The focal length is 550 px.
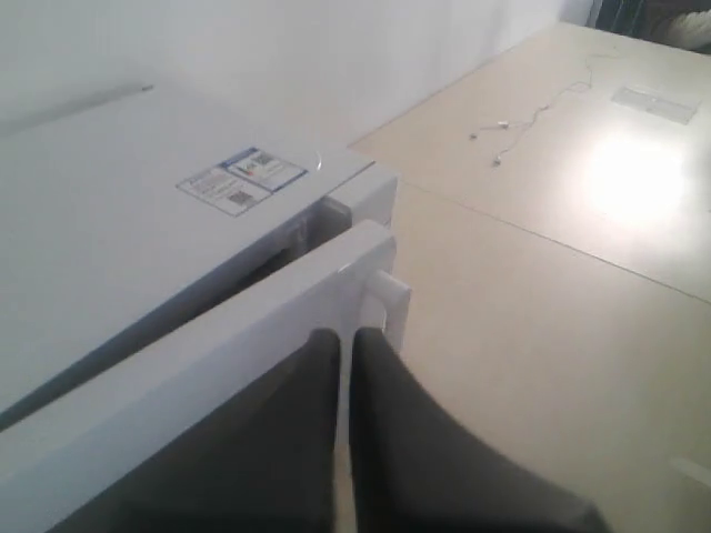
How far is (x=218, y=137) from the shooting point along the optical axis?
1.649 feet

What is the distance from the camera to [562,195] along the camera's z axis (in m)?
0.976

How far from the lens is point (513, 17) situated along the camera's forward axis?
1517 millimetres

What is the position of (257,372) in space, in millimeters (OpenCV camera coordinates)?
(-63, 85, 356)

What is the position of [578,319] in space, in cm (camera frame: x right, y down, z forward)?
(29.5, 10.2, 72.2)

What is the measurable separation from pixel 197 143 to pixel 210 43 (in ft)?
0.711

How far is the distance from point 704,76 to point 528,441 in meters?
1.451

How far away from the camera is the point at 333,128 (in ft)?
3.164

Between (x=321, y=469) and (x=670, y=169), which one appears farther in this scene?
(x=670, y=169)

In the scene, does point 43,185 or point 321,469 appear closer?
point 321,469

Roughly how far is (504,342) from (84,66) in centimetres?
55.3

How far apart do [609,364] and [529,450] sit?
0.177 m

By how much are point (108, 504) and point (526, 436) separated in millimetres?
418

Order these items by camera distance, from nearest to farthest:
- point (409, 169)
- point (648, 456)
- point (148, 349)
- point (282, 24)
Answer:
point (148, 349) < point (648, 456) < point (282, 24) < point (409, 169)

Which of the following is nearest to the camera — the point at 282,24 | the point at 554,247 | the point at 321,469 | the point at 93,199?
the point at 321,469

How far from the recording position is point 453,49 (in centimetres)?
126.3

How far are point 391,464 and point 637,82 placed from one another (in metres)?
1.657

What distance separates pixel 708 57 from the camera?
1.706m

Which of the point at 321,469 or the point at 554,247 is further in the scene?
the point at 554,247

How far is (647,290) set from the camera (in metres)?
0.780

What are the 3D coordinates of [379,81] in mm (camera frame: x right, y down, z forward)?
(49, -303, 1035)

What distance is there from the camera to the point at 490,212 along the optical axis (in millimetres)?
915

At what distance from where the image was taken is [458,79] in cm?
136.8
